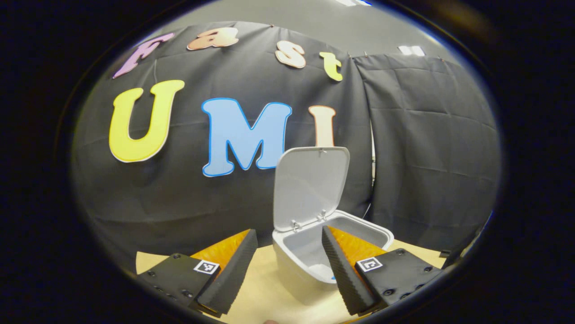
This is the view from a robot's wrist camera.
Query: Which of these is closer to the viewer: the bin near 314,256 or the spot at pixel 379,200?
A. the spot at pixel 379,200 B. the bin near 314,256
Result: B
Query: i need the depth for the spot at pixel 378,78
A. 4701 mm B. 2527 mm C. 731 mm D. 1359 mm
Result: C
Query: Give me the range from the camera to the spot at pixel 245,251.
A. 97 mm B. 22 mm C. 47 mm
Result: A
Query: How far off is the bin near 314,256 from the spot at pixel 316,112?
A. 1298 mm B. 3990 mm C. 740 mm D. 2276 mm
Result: C
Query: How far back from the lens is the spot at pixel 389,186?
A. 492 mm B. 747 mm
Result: B
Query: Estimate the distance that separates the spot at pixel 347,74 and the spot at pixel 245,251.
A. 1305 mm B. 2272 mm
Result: A
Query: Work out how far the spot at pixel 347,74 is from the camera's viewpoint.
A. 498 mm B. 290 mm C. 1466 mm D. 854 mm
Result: D
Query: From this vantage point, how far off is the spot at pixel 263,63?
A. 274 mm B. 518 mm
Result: B
